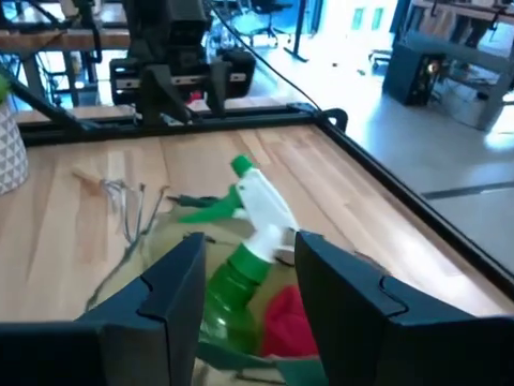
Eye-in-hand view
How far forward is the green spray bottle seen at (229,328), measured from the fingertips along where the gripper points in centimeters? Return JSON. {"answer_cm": 10.2}
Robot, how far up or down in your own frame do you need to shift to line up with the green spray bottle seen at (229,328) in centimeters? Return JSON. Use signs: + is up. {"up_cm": -12.4}
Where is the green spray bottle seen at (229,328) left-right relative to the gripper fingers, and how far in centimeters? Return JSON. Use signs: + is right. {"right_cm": -0.7}
